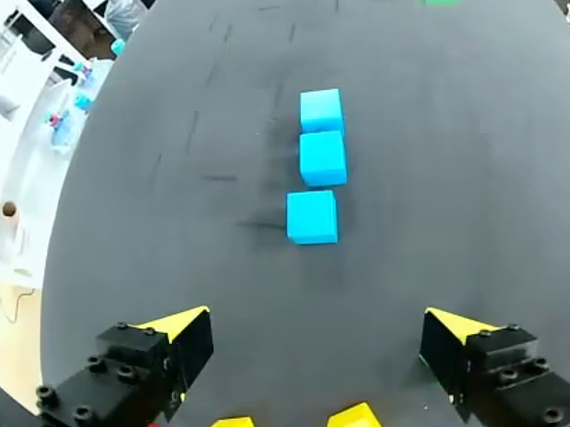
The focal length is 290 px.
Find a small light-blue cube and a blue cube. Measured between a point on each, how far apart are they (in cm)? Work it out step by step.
Small light-blue cube: at (319, 106), depth ≈ 21.1 cm
Blue cube: at (309, 210), depth ≈ 18.9 cm
Gap across the image ≈ 7.8 cm
Depth gap = 21.1 - 18.9 = 2.2 cm
Straight-line distance = sqrt(gap across the image^2 + depth gap^2) = sqrt(7.8^2 + 2.2^2) = 8.1 cm
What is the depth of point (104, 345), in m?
0.061
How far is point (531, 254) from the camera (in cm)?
18.2
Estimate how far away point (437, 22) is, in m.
0.259
